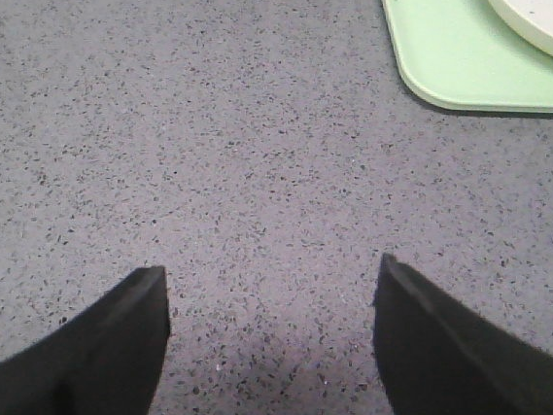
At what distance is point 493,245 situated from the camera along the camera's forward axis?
26.1 centimetres

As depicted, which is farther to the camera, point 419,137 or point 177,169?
point 419,137

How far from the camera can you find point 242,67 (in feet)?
1.02

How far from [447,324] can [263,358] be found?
14.6cm

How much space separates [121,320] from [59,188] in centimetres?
18.7

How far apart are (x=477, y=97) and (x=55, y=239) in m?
0.26

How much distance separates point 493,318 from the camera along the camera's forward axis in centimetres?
24.1

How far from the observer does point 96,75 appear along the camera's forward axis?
0.968ft

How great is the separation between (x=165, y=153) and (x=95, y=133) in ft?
0.14

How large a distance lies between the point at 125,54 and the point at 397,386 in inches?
10.81

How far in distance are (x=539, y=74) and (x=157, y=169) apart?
26.9cm

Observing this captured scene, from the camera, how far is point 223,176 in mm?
265

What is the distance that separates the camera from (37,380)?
2.70 inches

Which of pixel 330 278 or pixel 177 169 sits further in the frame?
pixel 177 169

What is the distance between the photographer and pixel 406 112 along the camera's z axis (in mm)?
305

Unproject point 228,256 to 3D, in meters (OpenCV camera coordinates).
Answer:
(-0.024, 0.024, 0.241)

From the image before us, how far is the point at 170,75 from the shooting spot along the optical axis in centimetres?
30.1

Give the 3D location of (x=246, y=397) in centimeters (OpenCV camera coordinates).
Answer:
(-1.3, 8.1, 20.9)

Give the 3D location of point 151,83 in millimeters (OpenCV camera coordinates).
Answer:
(-79, -78, 296)

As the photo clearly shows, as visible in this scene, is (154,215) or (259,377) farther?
(154,215)

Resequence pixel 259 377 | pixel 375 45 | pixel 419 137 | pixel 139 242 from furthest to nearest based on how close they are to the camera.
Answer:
pixel 375 45, pixel 419 137, pixel 139 242, pixel 259 377

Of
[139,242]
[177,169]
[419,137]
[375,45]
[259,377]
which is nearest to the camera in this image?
[259,377]

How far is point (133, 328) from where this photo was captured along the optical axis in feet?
0.31
